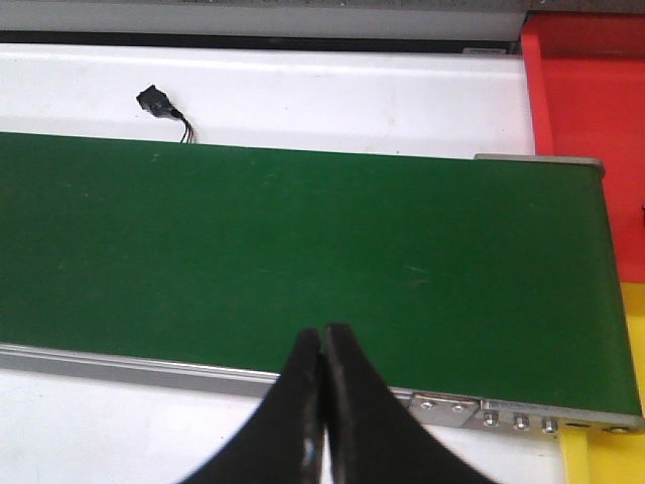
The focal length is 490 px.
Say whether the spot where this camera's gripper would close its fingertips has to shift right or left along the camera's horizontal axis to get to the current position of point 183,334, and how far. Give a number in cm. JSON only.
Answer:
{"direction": "left", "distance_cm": 7.7}

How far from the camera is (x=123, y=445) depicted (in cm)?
31.5

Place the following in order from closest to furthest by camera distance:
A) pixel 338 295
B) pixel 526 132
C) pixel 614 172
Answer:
pixel 338 295 → pixel 614 172 → pixel 526 132

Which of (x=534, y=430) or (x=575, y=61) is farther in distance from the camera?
(x=575, y=61)

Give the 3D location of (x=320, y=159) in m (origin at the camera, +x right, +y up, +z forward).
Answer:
(0.001, 0.046, 0.322)

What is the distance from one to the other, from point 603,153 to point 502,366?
0.228m

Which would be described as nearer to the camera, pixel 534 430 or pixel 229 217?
pixel 534 430

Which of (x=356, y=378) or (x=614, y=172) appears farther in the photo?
(x=614, y=172)

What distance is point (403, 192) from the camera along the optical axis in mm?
306

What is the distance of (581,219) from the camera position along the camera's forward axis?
0.948 feet

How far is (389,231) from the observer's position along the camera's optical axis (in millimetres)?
294

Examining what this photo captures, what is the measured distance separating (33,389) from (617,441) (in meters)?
0.370

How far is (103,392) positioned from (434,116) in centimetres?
33.0

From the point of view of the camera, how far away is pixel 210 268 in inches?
11.47

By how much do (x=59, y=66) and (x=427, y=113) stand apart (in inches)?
14.22

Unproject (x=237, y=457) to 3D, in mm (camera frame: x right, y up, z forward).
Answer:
(-11, -31, 67)

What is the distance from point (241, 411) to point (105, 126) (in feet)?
0.932

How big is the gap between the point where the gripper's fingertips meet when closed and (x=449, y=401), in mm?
156

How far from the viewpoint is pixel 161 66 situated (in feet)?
1.583

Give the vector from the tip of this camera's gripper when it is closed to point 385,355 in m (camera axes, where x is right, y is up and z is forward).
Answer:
(0.032, -0.033, 0.143)

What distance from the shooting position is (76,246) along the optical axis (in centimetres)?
30.6

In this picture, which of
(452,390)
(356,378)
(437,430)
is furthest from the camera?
(437,430)

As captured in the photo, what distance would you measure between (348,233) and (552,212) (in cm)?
12.0

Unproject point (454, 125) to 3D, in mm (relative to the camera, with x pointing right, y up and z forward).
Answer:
(113, 88, 418)

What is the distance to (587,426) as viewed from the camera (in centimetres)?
24.6

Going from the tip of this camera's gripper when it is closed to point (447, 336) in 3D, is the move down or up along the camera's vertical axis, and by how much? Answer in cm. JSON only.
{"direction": "down", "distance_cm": 2.4}

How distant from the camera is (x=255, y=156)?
327mm
